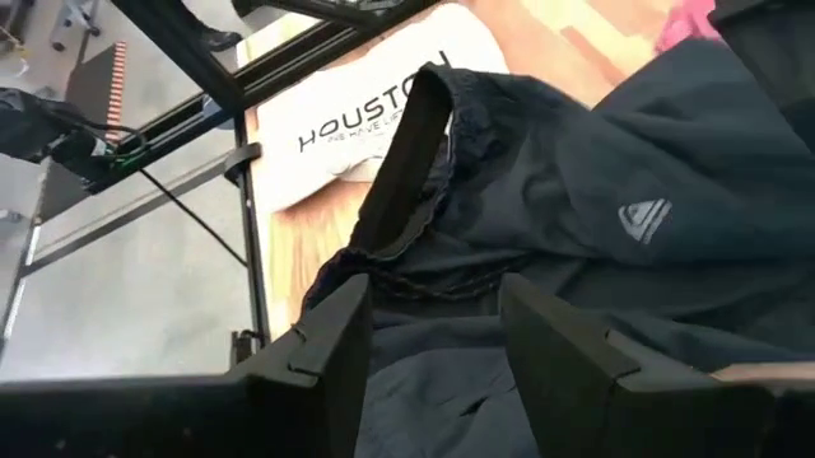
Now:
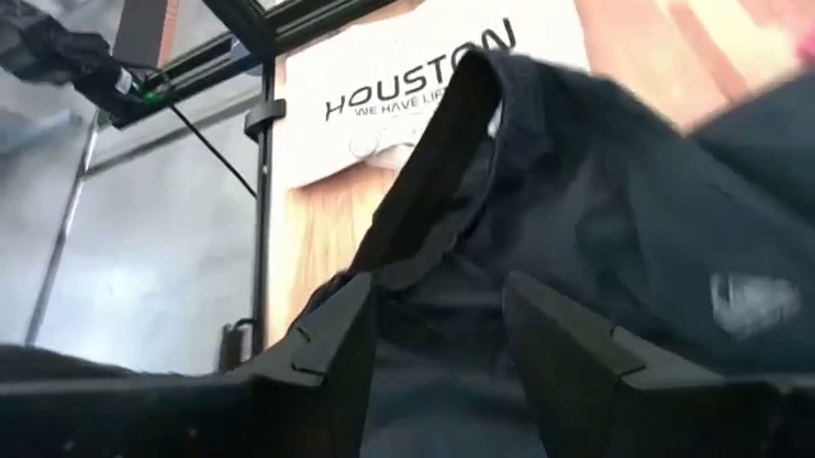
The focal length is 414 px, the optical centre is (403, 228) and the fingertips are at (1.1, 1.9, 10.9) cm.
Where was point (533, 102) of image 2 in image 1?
[477, 102]
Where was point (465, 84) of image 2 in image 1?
[424, 94]
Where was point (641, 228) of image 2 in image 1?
[568, 185]
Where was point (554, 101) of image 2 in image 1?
[493, 100]
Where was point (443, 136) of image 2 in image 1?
[411, 140]
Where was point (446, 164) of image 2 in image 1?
[415, 163]
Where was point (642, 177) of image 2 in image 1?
[565, 146]
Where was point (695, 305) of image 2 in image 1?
[614, 230]
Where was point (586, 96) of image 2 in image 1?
[516, 91]
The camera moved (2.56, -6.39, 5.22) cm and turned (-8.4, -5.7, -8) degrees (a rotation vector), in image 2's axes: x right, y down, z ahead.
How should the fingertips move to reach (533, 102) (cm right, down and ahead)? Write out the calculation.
Match in image 1: (477, 102)
Lens distortion: small
Without the rotation = (477, 102) rotated by (8.4, 5.7, 8) degrees = (549, 44)
Disparity in y = 44 - 102 = -58 px
Pixels from centre = 44 - 228 = -184 px
Depth = (focal length * move down - pixels from centre * move ahead) / disparity = (414 * (-6.39) - (-184) * 5.22) / (-58) = (-2645.46 - (-960.48)) / (-58) = -1684.98 / (-58) = 29.1 cm
Right of the camera = (x - centre x) * depth / focal length = (533 - 403) * 29.1 / 414 = 9.1 cm
Down from the camera = (y - centre y) * depth / focal length = (102 - 228) * 29.1 / 414 = -8.9 cm
Offset = (right, down, depth) - fingertips = (9.1, -8.9, 29.1) - (1.1, 1.9, 10.9) = (8.0, -10.8, 18.2) cm
Is that point where the fingertips would close? no
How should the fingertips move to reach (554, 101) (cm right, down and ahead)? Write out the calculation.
Match in image 1: (493, 100)
Lens distortion: small
Without the rotation = (493, 100) rotated by (8.4, 5.7, 8) degrees = (567, 43)
Disparity in y = 43 - 101 = -58 px
Pixels from centre = 43 - 228 = -185 px
Depth = (focal length * move down - pixels from centre * move ahead) / disparity = (414 * (-6.39) - (-185) * 5.22) / (-58) = (-2645.46 - (-965.7)) / (-58) = -1679.76 / (-58) = 29.0 cm
Right of the camera = (x - centre x) * depth / focal length = (554 - 403) * 29.0 / 414 = 10.6 cm
Down from the camera = (y - centre y) * depth / focal length = (101 - 228) * 29.0 / 414 = -8.9 cm
Offset = (right, down, depth) - fingertips = (10.6, -8.9, 29.0) - (1.1, 1.9, 10.9) = (9.5, -10.8, 18.1) cm
Is that point where the fingertips would close? no
